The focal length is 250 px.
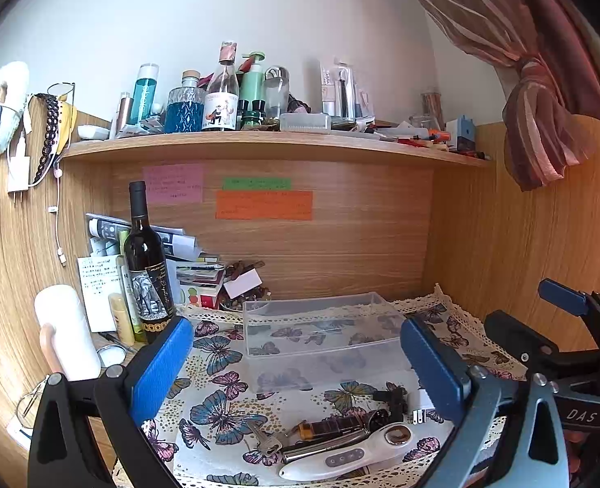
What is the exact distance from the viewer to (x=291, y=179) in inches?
20.51

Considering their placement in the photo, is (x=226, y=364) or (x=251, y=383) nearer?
(x=251, y=383)

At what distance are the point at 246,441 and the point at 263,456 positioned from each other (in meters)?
0.029

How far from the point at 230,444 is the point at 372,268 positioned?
1.632 ft

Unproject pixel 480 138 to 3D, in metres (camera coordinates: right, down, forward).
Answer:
(0.369, -0.216, 0.379)

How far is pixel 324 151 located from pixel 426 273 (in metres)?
0.446

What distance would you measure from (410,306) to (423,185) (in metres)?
0.300

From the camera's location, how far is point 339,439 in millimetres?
214

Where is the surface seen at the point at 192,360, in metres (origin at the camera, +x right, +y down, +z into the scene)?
(-0.175, 0.188, 0.348)

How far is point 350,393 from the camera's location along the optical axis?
0.301 metres

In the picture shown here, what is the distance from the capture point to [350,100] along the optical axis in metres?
0.458

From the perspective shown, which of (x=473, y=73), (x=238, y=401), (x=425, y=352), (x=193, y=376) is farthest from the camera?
(x=473, y=73)

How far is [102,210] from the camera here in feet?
1.350

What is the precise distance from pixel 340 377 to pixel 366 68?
0.661 m

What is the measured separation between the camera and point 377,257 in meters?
0.595

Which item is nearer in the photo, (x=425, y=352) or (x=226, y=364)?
(x=425, y=352)

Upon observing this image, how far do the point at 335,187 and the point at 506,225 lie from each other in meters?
0.370

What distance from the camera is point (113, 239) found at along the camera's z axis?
36.4 cm

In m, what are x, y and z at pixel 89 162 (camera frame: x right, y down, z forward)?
(-0.400, -0.156, 0.330)

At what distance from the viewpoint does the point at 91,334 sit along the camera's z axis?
1.157ft

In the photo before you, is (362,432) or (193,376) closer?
(362,432)

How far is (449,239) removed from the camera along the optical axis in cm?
51.4

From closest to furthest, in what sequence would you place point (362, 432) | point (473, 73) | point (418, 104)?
point (362, 432), point (473, 73), point (418, 104)
